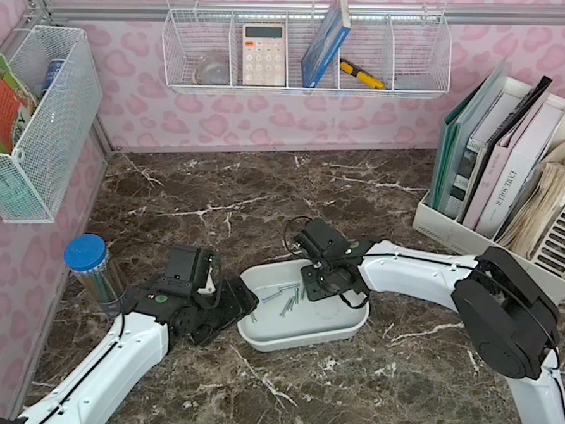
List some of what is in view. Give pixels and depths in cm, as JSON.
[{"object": "beige desktop file organizer", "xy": [529, 174], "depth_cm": 87.7}, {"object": "green folder", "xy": [460, 124], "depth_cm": 83.0}, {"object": "white calculator", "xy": [263, 45], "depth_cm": 97.0}, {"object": "pink white binder", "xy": [515, 149], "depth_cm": 86.2}, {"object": "clear tape roll", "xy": [207, 73], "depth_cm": 95.9}, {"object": "blue book", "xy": [329, 43], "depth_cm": 89.0}]
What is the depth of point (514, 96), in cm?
98.0
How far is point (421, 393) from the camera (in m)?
0.845
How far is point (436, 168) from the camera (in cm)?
92.1
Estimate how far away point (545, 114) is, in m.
0.925
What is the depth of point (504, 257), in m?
0.563
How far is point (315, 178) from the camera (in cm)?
117.5
